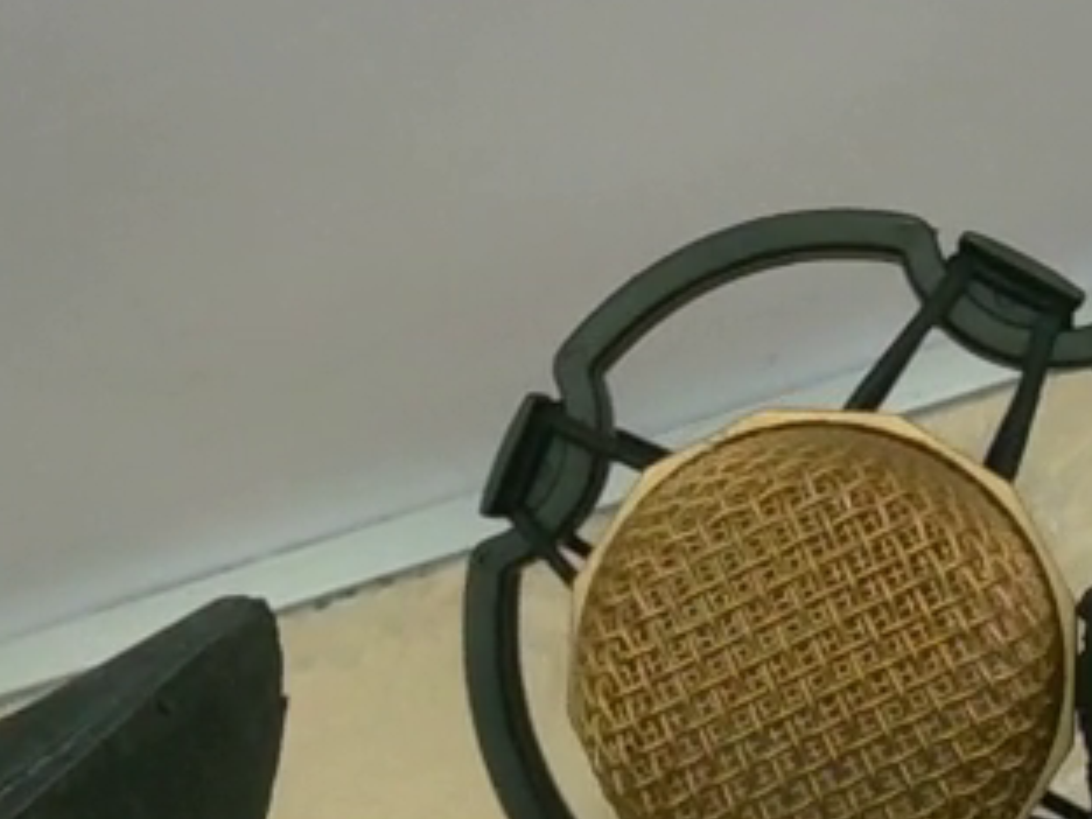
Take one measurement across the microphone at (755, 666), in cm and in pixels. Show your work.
Physical size ≈ 4.3 cm
Endpoints: (572, 666), (1072, 666)
Apparent size = 1072 - 572 = 500 px
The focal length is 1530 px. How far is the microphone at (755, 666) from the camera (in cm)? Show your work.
Distance = focal length * physical size / apparent size = 1530 * 4.3 / 500 = 13.2 cm
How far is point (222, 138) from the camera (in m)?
0.370
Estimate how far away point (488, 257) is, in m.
0.440
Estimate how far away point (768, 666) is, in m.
0.132
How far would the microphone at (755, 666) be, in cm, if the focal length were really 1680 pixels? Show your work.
Distance = focal length * physical size / apparent size = 1680 * 4.3 / 500 = 14.4 cm
